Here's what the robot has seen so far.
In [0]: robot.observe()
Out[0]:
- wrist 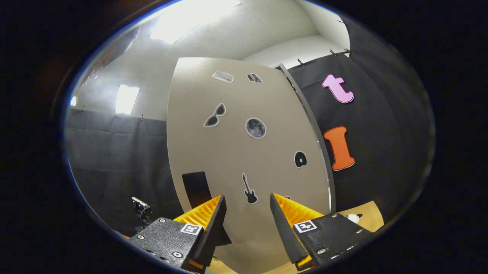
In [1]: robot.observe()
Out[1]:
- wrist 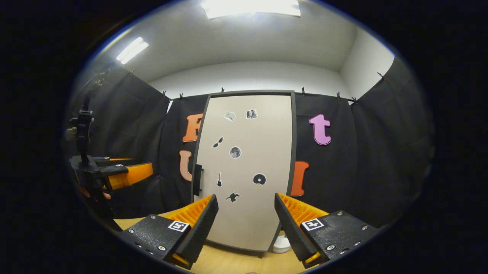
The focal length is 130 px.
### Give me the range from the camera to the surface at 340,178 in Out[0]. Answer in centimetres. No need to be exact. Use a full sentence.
The camera sees the surface at 340,178 in Out[0] at a depth of 53cm.

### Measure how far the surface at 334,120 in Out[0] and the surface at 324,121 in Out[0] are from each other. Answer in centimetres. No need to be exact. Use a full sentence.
As the crow flies, the surface at 334,120 in Out[0] to the surface at 324,121 in Out[0] is 7cm.

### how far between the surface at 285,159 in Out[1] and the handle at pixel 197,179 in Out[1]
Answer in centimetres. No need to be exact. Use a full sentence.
The distance separating the surface at 285,159 in Out[1] and the handle at pixel 197,179 in Out[1] is roughly 34cm.

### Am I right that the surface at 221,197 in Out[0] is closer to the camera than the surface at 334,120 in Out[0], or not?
Yes.

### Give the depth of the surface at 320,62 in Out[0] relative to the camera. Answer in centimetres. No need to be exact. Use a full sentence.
Relative to the camera, the surface at 320,62 in Out[0] sits at a depth of 61cm.

